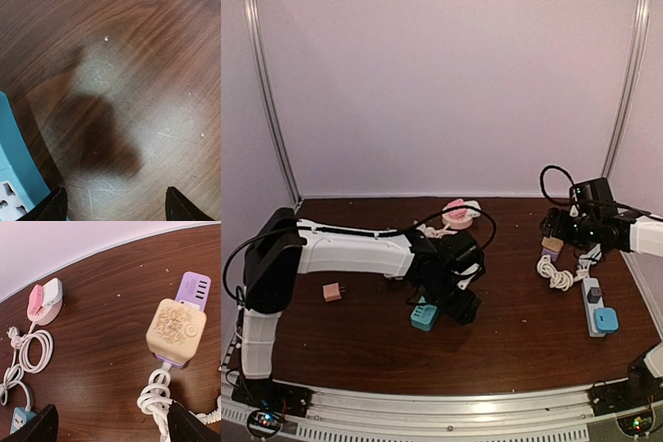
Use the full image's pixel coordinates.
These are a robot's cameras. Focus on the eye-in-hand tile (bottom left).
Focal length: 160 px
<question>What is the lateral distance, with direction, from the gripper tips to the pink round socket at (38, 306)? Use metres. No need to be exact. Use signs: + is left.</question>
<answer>+0.16</answer>
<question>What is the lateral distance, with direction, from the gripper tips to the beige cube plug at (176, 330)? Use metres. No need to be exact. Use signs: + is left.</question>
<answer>-0.07</answer>
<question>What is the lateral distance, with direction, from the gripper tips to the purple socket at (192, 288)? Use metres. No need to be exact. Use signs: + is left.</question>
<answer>-0.13</answer>
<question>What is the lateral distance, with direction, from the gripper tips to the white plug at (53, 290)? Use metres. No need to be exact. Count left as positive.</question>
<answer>+0.13</answer>
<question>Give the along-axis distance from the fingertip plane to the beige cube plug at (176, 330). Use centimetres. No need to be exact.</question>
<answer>8</answer>
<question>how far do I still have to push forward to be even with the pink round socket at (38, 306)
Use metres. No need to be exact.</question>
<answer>0.26</answer>
